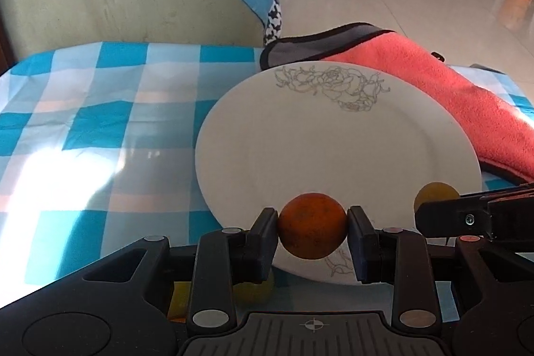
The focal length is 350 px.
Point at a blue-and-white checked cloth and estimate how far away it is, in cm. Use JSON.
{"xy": [73, 161], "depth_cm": 22.2}
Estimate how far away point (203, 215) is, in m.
0.211
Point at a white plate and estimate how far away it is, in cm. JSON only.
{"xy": [350, 133], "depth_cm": 27.2}
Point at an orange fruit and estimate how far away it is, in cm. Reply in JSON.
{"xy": [313, 227], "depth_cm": 13.1}
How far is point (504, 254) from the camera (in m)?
0.082
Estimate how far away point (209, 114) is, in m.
0.255
